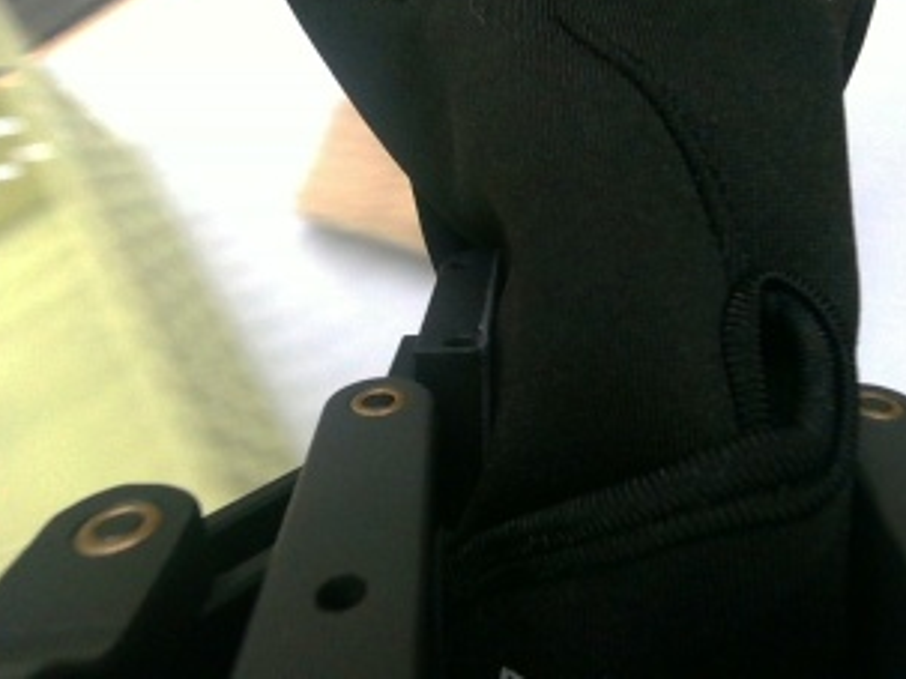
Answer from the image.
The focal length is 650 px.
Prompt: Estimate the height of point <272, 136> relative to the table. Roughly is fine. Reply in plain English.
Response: Measured up from the table, point <272, 136> is at 0 millimetres.

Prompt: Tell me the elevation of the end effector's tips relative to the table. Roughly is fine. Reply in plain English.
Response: The fingertips are 120 millimetres off the table.

